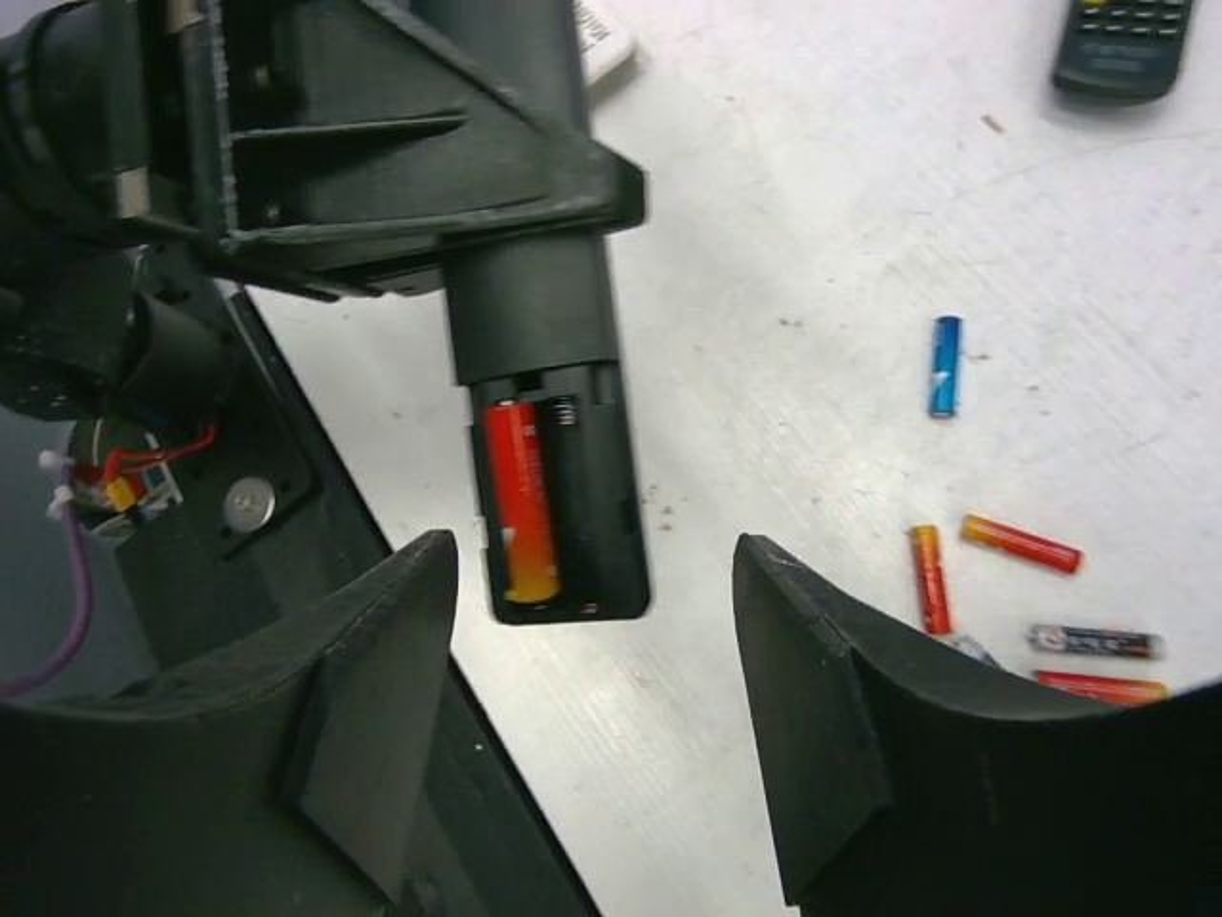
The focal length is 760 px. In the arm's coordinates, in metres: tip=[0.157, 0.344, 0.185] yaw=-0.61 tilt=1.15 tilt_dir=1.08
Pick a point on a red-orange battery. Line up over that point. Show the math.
Red-orange battery: at (516, 453)
Spot straight below the gripper: (605, 557)
Error right in the picture ~ -0.017 m
Error up in the picture ~ 0.022 m
Picture right, in the arm's axes = (cos(yaw), sin(yaw)) = (cos(-0.61), sin(-0.61)) = (0.820, -0.573)
Picture up, in the arm's axes = (-sin(yaw), cos(yaw)) = (0.573, 0.820)
Move = error right * picture right + error up * picture up = -0.017 * (0.820, -0.573) + 0.022 * (0.573, 0.820) = (-0.001, 0.028) m
Target = tip + move = (0.157, 0.344) + (-0.001, 0.028) = (0.156, 0.372) m
Distance to move = sqrt((-0.001)**2 + 0.028**2) = 0.028 m
Lined up before the move (within 0.02 m)? 0.028 >= 0.02, so no
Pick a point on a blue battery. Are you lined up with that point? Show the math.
Blue battery: at (944, 383)
Spot straight below the gripper: (605, 557)
Error right in the picture ~ 0.101 m
Error up in the picture ~ 0.091 m
Picture right, in the arm's axes = (cos(yaw), sin(yaw)) = (cos(-0.61), sin(-0.61)) = (0.820, -0.573)
Picture up, in the arm's axes = (-sin(yaw), cos(yaw)) = (0.573, 0.820)
Move = error right * picture right + error up * picture up = 0.101 * (0.820, -0.573) + 0.091 * (0.573, 0.820) = (0.135, 0.017) m
Target = tip + move = (0.157, 0.344) + (0.135, 0.017) = (0.292, 0.361) m
Distance to move = sqrt(0.135**2 + 0.017**2) = 0.136 m
Lined up (within 0.02 m)? 0.136 >= 0.02, so no
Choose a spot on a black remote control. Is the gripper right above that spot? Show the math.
Black remote control: at (1121, 46)
Spot straight below the gripper: (605, 557)
Error right in the picture ~ 0.183 m
Error up in the picture ~ 0.227 m
Picture right, in the arm's axes = (cos(yaw), sin(yaw)) = (cos(-0.61), sin(-0.61)) = (0.820, -0.573)
Picture up, in the arm's axes = (-sin(yaw), cos(yaw)) = (0.573, 0.820)
Move = error right * picture right + error up * picture up = 0.183 * (0.820, -0.573) + 0.227 * (0.573, 0.820) = (0.280, 0.081) m
Target = tip + move = (0.157, 0.344) + (0.280, 0.081) = (0.437, 0.425) m
Distance to move = sqrt(0.280**2 + 0.081**2) = 0.291 m
Lined up (within 0.02 m)? 0.291 >= 0.02, so no
